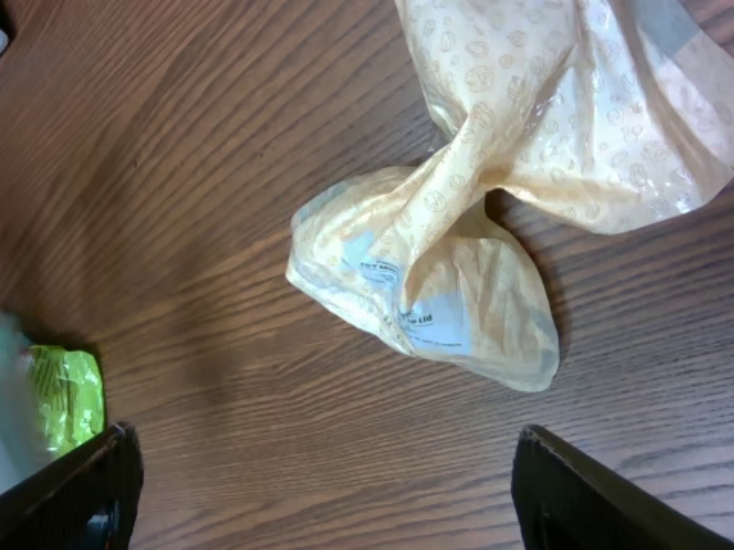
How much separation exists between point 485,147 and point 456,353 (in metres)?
0.087

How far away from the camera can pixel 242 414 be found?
335 millimetres

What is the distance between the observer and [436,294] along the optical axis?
0.188 metres

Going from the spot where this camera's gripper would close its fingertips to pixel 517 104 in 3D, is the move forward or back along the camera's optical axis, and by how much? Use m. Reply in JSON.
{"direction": "forward", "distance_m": 0.059}

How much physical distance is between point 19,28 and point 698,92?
0.413m

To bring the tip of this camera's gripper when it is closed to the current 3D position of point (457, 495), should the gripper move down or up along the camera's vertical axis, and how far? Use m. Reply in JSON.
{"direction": "down", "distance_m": 0.087}

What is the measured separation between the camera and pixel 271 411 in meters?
0.322

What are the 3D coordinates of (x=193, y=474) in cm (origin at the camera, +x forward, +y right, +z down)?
(37.7, -13.6, 15.6)

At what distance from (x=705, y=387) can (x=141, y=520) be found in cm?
43.7

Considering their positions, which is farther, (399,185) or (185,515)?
(185,515)

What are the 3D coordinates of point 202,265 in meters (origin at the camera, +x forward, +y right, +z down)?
(0.315, -0.107, -0.006)

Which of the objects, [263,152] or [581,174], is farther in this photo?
[263,152]

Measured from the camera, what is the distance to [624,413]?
0.229 meters

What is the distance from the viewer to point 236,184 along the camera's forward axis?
0.287 m

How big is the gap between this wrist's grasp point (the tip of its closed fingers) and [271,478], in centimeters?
27.2

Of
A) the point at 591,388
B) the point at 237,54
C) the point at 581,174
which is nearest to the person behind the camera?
the point at 581,174

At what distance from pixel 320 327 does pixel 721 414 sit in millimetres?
189

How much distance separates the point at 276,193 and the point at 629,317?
18.4 centimetres

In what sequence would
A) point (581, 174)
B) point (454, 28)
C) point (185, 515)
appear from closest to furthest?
point (454, 28)
point (581, 174)
point (185, 515)

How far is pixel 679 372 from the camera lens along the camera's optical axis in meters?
0.216

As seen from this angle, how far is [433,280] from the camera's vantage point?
0.609ft

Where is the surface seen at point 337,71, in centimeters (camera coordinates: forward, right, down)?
(24.4, -1.5, -10.1)

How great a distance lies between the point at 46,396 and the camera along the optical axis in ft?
1.299

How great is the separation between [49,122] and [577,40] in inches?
14.04

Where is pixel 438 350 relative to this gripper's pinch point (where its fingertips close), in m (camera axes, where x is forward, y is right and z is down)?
(0.110, 0.037, -0.004)

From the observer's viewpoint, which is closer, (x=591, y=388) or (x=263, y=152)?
(x=591, y=388)

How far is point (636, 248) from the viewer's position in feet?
0.691
